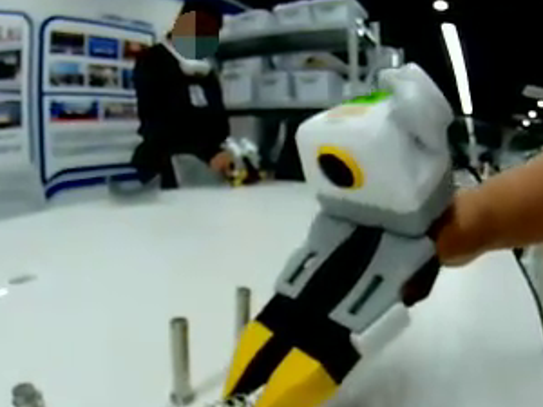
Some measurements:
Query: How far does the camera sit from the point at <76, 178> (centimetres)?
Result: 223.0
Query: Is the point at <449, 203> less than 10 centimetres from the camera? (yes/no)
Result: No
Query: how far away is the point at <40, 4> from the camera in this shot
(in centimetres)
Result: 183.7
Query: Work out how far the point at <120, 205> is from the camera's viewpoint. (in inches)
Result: 41.0
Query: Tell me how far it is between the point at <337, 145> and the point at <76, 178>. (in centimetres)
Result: 240.2
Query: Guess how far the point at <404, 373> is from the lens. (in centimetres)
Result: 26.5
